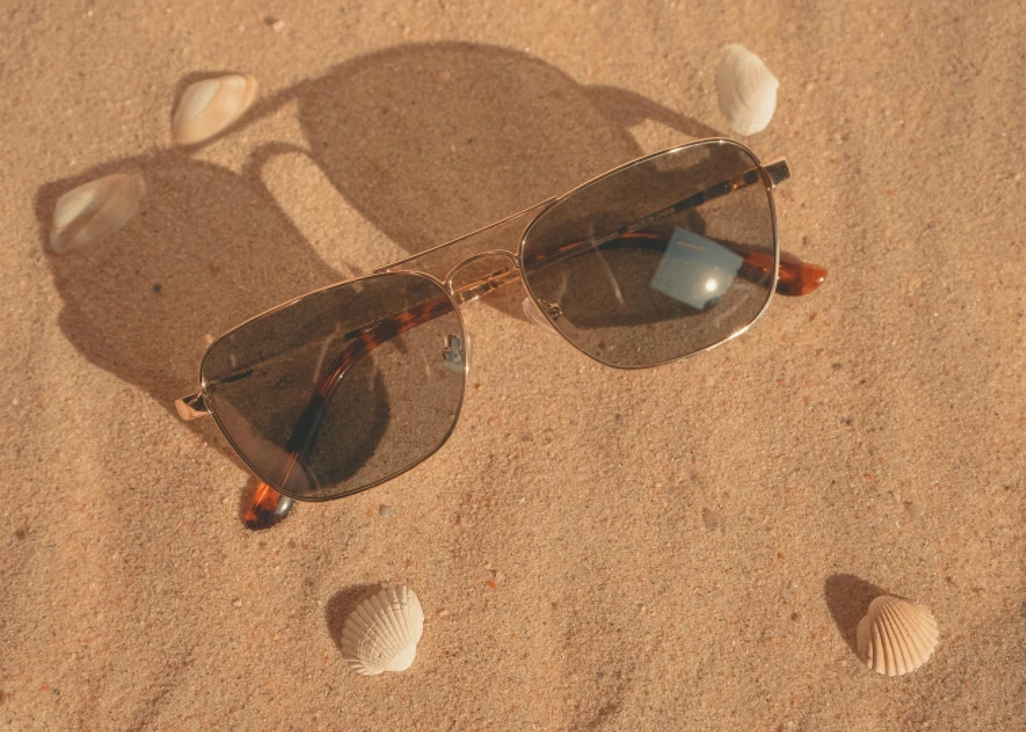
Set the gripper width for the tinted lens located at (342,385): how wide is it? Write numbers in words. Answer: six centimetres
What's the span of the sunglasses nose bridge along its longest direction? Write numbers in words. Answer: two centimetres
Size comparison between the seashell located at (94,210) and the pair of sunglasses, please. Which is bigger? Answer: the pair of sunglasses
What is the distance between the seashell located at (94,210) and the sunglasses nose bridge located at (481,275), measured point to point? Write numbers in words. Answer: nine centimetres
